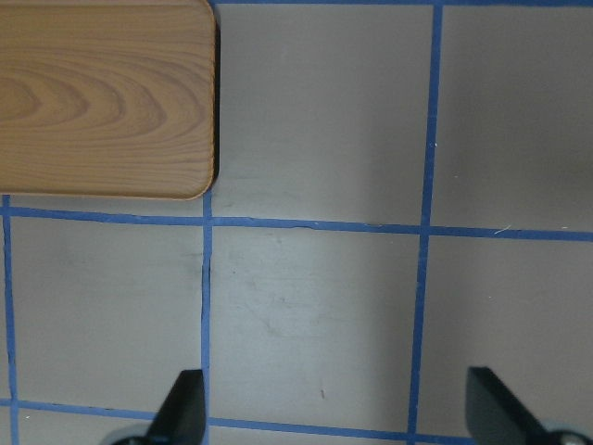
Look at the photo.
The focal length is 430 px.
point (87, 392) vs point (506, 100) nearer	Point (506, 100).
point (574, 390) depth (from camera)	0.47 m.
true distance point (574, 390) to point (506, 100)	0.33 m.
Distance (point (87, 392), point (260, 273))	0.26 m.
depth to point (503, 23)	0.44 m.
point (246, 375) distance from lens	0.50 m.
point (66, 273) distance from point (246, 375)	0.24 m.
